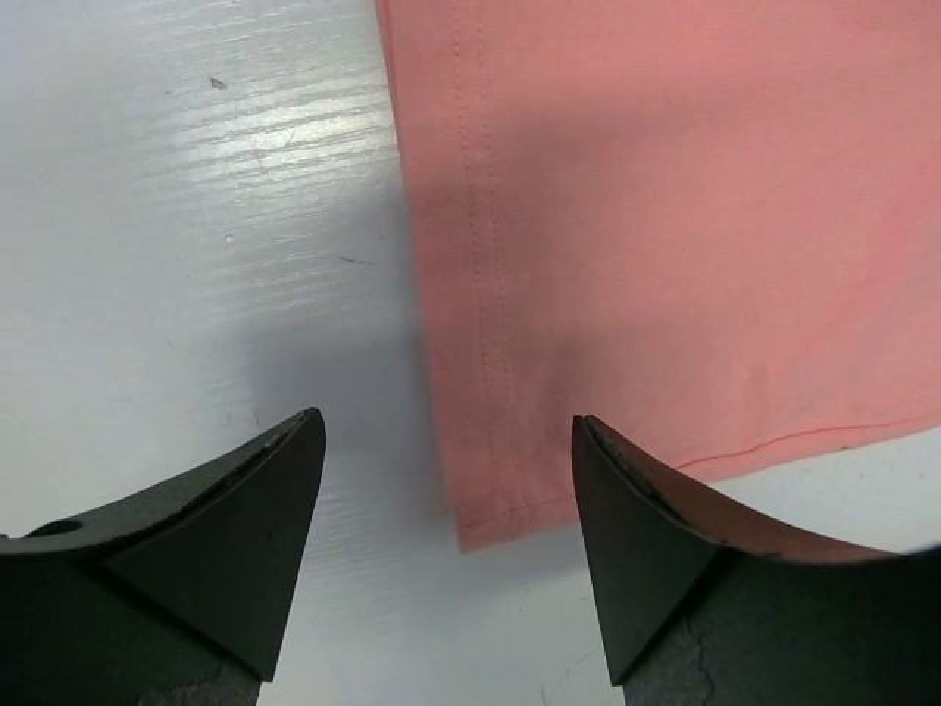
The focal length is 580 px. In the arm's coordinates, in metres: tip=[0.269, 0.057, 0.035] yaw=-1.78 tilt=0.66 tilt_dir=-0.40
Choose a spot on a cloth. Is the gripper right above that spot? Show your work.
Cloth: pixel (674, 199)
Spot straight below the gripper: (435, 390)
Error right in the image ≈ 0.072 m
Error up in the image ≈ 0.058 m
Image right, in the arm's axes = (cos(yaw), sin(yaw)) = (cos(-1.78), sin(-1.78)) = (-0.208, -0.978)
Image up, in the arm's axes = (-sin(yaw), cos(yaw)) = (0.978, -0.208)
Move = error right * image right + error up * image up = 0.072 * (-0.208, -0.978) + 0.058 * (0.978, -0.208) = (0.042, -0.082) m
Goal = tip + move = (0.269, 0.057) + (0.042, -0.082) = (0.311, -0.025) m
Distance to move = sqrt(0.042^2 + (-0.082)^2) = 0.092 m
Lined up (within 0.02 m)? 0.092 >= 0.02, so no
